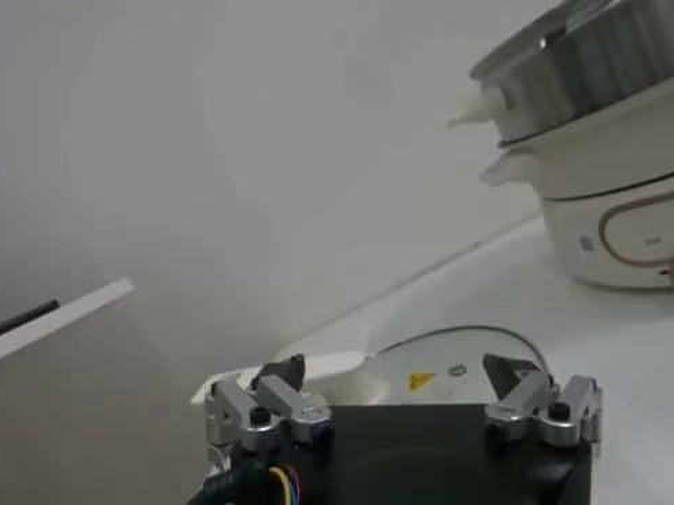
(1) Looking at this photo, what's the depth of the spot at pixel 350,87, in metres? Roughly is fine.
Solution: Approx. 0.68 m.
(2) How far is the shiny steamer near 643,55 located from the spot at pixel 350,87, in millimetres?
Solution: Approx. 481 mm.
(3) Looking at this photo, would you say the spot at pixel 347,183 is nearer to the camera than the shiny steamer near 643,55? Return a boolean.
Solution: False
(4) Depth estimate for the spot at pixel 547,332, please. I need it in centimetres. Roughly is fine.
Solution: Approx. 35 cm.
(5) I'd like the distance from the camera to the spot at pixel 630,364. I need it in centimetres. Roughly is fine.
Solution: Approx. 26 cm.
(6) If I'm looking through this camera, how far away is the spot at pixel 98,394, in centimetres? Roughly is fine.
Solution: Approx. 82 cm.
